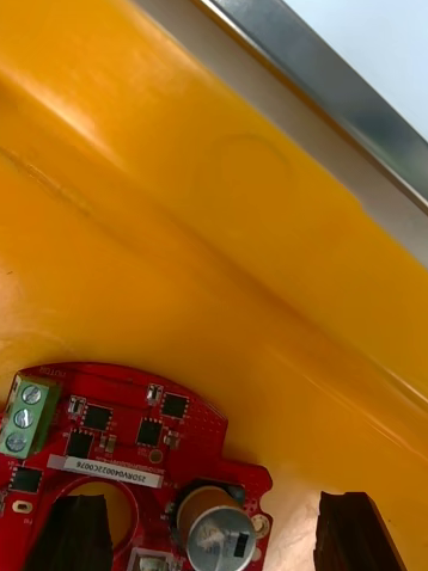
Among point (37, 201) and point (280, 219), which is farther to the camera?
point (37, 201)

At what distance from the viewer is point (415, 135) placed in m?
0.102

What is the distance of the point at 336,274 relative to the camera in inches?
2.41

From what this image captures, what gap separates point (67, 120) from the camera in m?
0.053

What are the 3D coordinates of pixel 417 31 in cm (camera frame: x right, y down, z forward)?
(5.8, -7.2, 13.1)

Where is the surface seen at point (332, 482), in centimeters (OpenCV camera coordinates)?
(3.4, 5.6, 13.3)

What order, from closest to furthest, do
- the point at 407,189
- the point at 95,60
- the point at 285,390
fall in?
the point at 95,60 → the point at 407,189 → the point at 285,390

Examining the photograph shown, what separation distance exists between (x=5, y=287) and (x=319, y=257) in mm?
82

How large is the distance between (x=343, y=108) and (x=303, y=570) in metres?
0.124

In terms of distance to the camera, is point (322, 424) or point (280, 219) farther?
point (322, 424)

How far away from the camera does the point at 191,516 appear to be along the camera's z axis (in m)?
0.106

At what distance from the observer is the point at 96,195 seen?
0.365 ft

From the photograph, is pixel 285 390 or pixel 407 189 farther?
pixel 285 390

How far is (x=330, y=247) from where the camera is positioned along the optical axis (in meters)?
0.061

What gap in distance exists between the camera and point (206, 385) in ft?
0.407

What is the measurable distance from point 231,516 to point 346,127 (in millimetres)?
88

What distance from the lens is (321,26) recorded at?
0.410 ft

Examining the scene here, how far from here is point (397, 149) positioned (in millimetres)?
101

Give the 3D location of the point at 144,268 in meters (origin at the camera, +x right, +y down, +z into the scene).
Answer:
(-0.018, -0.004, 0.120)

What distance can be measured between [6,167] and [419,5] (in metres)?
0.120

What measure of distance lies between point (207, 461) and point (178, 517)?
0.049 feet

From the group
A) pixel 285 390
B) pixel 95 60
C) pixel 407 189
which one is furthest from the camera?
pixel 285 390
